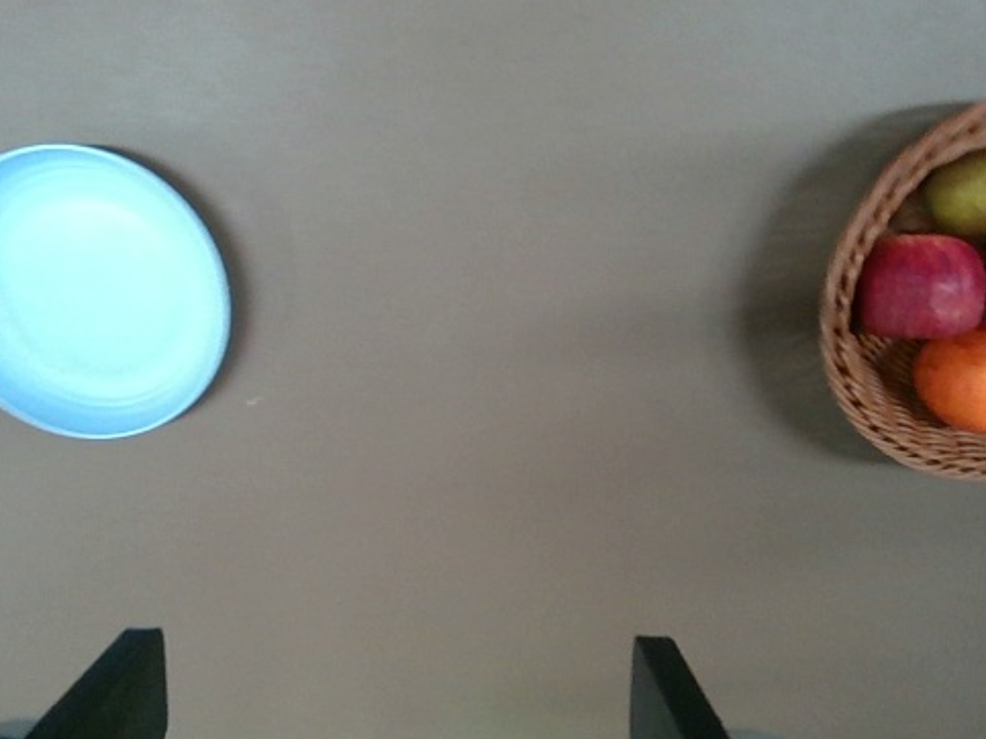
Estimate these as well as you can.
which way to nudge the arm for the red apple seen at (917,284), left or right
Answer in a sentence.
From the hand's current position, the red apple seen at (917,284) is to the right.
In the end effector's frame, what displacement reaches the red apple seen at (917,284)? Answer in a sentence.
In the end effector's frame, the offset from the fingertips to the red apple seen at (917,284) is 28.0 cm to the right, 9.3 cm up and 29.9 cm forward.
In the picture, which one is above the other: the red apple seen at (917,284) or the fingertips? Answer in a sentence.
In the picture, the red apple seen at (917,284) is above the fingertips.
